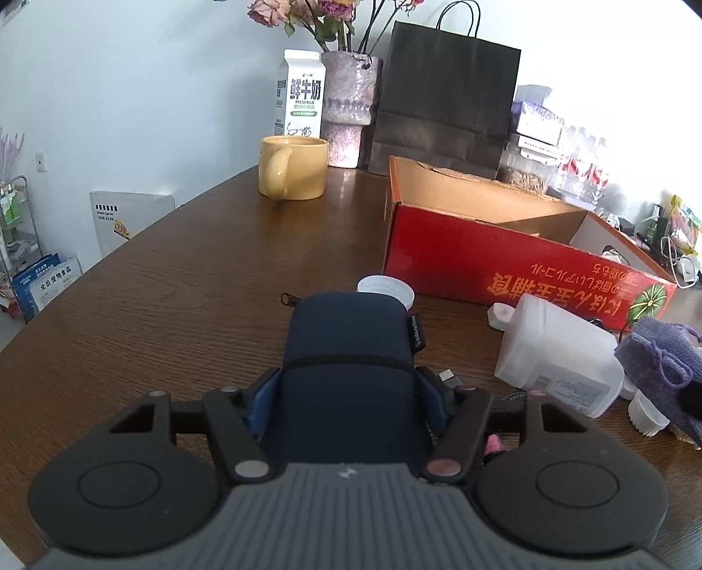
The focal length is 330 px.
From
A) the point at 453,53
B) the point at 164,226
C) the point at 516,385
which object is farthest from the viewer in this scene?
the point at 453,53

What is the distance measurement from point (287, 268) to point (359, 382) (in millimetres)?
167

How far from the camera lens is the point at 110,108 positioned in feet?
2.276

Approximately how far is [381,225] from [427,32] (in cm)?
43.7

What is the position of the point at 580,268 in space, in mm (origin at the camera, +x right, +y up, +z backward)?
(192, 20, -223)

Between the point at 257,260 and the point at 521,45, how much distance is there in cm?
72.4

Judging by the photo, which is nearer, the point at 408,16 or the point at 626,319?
the point at 626,319

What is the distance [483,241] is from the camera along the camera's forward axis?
222mm

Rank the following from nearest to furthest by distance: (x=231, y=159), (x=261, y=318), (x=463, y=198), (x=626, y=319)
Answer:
(x=261, y=318)
(x=626, y=319)
(x=463, y=198)
(x=231, y=159)

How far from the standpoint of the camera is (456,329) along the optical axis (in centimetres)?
22.8

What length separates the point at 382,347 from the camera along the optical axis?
0.466 ft

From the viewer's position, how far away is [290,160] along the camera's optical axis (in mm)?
382

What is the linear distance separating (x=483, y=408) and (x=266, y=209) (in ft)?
1.174

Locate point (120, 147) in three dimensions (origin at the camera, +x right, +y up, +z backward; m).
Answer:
(-0.712, 0.457, -0.764)

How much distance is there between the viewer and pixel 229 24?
559 mm

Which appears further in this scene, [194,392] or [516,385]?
[516,385]

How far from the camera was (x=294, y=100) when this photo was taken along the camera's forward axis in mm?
506

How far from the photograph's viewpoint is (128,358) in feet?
0.541

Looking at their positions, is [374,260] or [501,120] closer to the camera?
[374,260]

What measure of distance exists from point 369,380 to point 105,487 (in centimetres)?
10.1

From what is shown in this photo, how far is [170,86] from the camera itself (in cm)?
65.8

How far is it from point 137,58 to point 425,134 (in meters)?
0.841

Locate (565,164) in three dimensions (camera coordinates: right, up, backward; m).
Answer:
(0.489, 0.291, -0.580)
